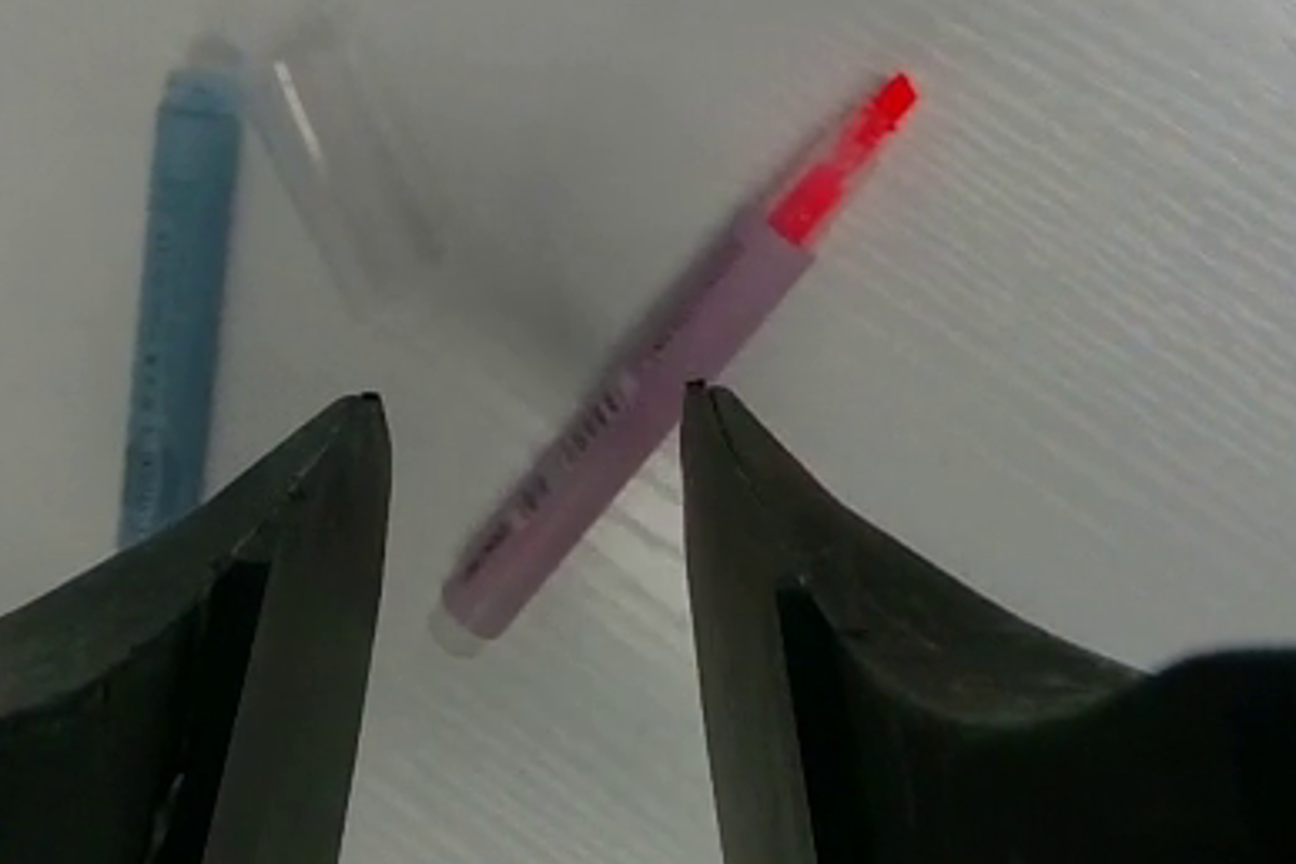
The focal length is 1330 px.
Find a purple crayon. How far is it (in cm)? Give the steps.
Position in the image: (658, 373)
Edges: (450, 619), (906, 75)
Apparent size = sqrt((906 - 450)^2 + (619 - 75)^2) = 710 px
Real size: about 10.5 cm
Depth = focal length * real size / apparent size = 1330 * 10.5 / 710 = 19.7 cm
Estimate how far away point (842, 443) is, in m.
0.19
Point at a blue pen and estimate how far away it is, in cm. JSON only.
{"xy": [179, 313], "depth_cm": 20.0}
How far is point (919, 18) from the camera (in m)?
0.17
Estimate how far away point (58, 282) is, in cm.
20.5
